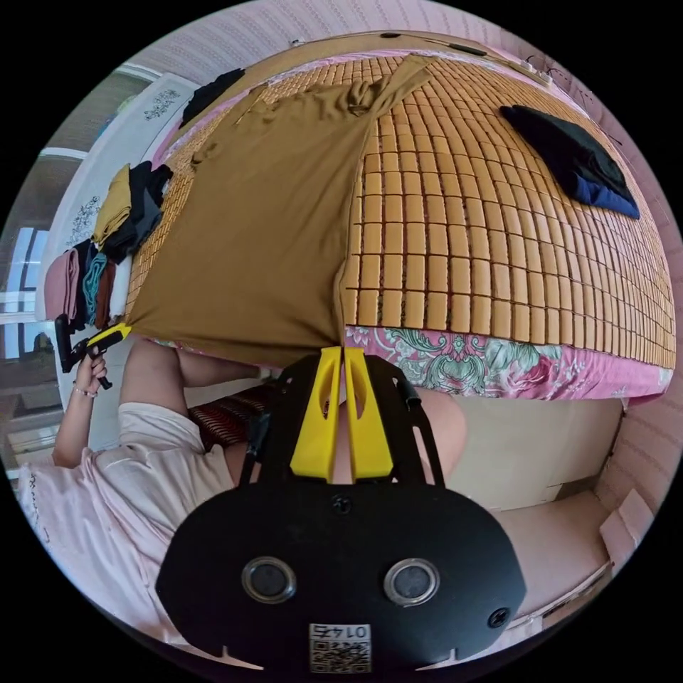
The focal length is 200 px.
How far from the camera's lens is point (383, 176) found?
8.48 inches

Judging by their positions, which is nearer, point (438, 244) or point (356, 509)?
point (356, 509)

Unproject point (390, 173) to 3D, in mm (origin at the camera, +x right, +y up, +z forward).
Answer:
(71, 246, 211)

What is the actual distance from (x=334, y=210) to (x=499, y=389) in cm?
33.3

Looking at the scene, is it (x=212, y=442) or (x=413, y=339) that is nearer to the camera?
(x=413, y=339)

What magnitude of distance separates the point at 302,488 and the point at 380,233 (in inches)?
10.36

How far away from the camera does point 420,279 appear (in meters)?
0.21

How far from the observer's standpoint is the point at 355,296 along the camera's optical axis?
0.24 metres

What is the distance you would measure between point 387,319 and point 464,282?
0.10 meters

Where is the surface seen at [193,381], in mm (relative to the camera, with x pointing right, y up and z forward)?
(-571, -132, 644)

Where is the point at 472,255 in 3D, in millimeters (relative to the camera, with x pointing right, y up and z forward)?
(158, 111, 193)

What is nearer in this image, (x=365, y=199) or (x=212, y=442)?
(x=365, y=199)

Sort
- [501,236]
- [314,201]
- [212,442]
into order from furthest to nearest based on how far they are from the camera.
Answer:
[212,442] → [314,201] → [501,236]

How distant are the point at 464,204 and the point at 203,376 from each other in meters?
0.90

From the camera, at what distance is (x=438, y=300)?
8.24 inches

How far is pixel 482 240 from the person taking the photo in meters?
0.19

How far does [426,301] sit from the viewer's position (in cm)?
21.7

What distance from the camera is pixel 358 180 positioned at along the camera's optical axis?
0.23m

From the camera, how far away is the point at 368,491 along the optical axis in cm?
4.7

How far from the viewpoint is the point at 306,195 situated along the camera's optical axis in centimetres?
25.0

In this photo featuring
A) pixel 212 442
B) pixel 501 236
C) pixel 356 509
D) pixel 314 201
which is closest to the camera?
pixel 356 509

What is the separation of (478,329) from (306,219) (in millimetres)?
273

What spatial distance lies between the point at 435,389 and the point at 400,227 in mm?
213
